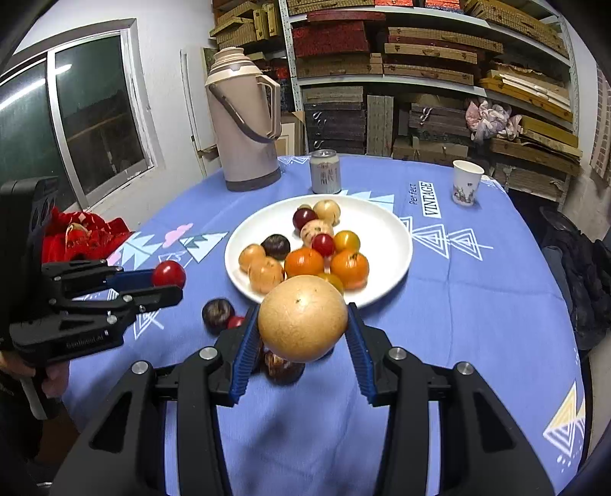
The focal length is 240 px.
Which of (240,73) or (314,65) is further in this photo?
(314,65)

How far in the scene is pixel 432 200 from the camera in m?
0.44

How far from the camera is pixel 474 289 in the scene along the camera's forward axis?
24.7cm

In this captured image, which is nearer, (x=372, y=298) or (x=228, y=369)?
(x=228, y=369)

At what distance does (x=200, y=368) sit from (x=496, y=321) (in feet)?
1.00

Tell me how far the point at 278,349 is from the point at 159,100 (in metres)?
1.66

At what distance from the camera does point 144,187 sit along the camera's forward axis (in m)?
1.19

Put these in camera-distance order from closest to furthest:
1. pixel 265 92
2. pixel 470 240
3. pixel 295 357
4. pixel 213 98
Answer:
pixel 295 357
pixel 470 240
pixel 213 98
pixel 265 92

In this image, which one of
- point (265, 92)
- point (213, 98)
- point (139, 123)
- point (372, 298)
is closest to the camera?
point (372, 298)

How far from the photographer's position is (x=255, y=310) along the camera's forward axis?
11.5 centimetres

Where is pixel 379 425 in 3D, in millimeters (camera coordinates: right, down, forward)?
(67, 150, 153)

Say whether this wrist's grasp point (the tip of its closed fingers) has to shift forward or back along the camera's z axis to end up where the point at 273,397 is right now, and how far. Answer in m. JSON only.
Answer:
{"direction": "forward", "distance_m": 0.059}

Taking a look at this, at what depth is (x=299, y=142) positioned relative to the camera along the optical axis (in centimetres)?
140.8

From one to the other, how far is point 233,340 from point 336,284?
168mm

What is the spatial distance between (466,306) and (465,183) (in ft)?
0.94

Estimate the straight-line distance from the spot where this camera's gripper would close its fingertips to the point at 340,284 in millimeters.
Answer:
126

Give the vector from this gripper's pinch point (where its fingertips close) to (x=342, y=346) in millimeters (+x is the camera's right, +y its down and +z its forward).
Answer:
(41, 62, 97)

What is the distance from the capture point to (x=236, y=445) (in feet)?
0.49

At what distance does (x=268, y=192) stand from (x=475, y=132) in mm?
1194

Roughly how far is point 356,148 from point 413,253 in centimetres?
125.8

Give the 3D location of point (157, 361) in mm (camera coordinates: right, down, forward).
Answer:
(-174, 133, 220)

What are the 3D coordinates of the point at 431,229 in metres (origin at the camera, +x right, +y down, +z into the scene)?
(0.223, -0.037, 0.360)

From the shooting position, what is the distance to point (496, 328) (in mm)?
194

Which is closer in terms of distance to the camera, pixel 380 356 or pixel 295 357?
pixel 380 356

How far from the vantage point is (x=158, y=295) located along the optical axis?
15.0 centimetres

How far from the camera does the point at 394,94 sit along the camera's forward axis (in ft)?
3.57

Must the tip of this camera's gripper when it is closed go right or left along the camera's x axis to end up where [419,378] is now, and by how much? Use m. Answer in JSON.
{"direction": "right", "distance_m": 0.038}
